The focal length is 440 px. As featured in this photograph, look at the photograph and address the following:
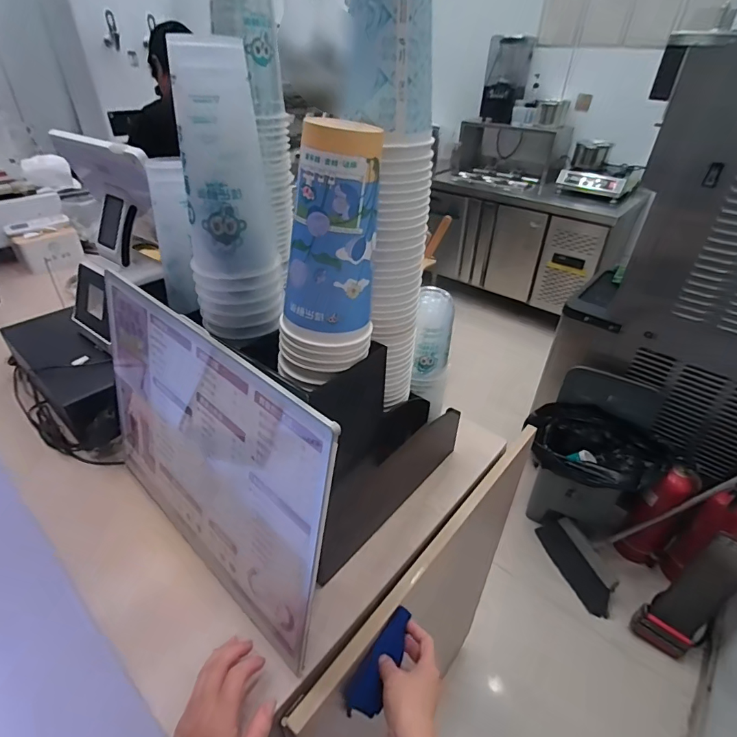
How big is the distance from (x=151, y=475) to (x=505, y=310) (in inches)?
87.42

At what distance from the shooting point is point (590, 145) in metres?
2.129

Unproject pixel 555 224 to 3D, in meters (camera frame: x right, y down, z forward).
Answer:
(0.908, -0.702, 2.116)

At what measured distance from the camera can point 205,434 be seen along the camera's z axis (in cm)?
47.1

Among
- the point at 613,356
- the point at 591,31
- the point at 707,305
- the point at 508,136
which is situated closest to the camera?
the point at 707,305

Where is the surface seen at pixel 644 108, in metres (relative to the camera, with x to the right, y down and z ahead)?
(1.310, -1.232, 2.065)

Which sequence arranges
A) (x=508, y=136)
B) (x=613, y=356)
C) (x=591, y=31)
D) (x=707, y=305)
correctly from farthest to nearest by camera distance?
(x=508, y=136)
(x=591, y=31)
(x=613, y=356)
(x=707, y=305)

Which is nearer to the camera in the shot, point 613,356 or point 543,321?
point 613,356

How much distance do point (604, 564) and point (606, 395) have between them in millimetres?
511

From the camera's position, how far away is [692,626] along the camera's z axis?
3.756 feet

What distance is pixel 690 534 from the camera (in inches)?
48.58

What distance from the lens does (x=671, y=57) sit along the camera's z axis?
0.997 m

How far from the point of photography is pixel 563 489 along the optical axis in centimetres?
141.3

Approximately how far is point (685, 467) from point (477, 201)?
163.9cm

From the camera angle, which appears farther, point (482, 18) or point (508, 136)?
point (508, 136)

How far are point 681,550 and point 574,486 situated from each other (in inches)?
13.10

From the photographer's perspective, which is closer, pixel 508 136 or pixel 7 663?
pixel 7 663

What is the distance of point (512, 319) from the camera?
2.462m

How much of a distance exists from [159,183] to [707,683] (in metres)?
1.609

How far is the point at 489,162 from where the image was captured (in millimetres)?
2613

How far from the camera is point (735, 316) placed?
109.4 centimetres

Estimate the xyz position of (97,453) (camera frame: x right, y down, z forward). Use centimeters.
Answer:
(-43.6, 13.7, 70.0)

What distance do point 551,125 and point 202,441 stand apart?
2.557 m
